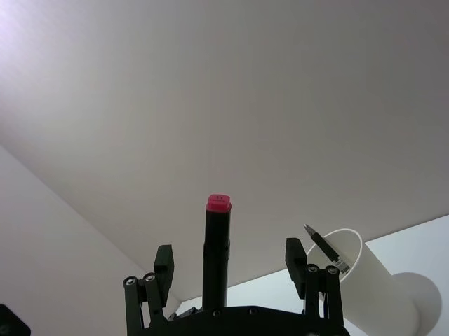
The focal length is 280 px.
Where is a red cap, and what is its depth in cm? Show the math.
Location: (219, 203)
Endpoints: (207, 203), (230, 203)
Apparent size = 230 - 207 = 23 px
Physical size ≈ 1.3 cm
Depth = focal length * physical size / apparent size = 280 * 1.3 / 23 = 15.8 cm
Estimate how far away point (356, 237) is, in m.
0.316
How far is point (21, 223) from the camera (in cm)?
68.8
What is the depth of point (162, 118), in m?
0.507
